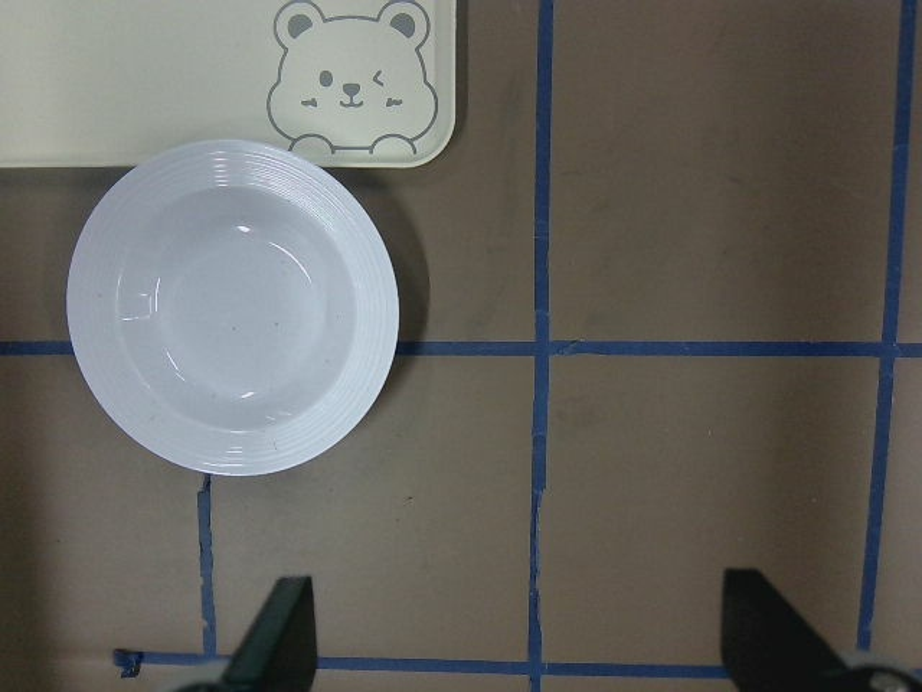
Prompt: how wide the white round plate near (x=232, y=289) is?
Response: 221 mm

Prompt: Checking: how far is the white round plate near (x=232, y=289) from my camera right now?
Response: 467 mm

